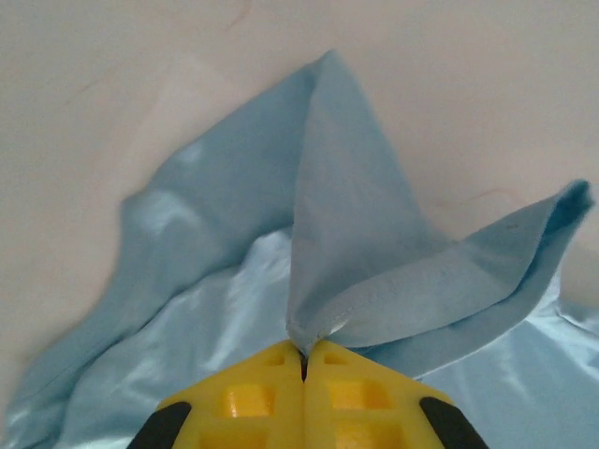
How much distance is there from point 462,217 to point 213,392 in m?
0.25

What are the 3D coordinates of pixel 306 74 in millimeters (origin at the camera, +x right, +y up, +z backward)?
(4, 99, -242)

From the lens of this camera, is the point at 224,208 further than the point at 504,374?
No

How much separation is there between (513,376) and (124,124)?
13.89 inches

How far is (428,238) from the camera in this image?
263 millimetres

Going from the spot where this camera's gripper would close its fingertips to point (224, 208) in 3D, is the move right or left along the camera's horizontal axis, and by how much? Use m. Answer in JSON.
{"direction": "left", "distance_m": 0.052}

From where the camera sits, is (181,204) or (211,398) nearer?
(211,398)

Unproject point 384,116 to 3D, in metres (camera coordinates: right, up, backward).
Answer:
(0.058, 0.075, -0.255)

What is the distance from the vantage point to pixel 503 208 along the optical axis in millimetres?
279

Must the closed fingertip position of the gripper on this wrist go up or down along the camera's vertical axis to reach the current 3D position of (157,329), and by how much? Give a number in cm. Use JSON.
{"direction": "down", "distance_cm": 3.6}

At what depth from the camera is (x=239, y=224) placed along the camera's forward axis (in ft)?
0.81

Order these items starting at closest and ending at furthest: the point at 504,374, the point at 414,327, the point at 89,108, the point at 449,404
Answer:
the point at 449,404
the point at 414,327
the point at 89,108
the point at 504,374

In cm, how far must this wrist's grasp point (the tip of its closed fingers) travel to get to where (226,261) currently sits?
16.4

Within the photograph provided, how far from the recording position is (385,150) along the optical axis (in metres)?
0.26

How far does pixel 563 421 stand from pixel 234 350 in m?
0.29

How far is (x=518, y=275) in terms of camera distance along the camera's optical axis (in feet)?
0.56

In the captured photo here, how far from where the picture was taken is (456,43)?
0.26 m

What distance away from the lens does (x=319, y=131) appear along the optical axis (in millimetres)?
245

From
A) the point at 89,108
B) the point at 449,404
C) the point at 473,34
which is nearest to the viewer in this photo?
the point at 449,404

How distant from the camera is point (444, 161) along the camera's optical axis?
0.27 m

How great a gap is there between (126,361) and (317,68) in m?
0.23

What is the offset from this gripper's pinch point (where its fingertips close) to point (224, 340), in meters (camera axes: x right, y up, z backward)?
(-0.054, -0.046, -0.161)

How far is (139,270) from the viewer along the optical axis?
0.24m

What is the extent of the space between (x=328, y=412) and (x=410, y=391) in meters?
0.02

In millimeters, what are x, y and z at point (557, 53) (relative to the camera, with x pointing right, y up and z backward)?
(191, 127, -271)

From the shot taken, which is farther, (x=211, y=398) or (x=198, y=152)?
(x=198, y=152)

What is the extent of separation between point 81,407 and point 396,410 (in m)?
0.26
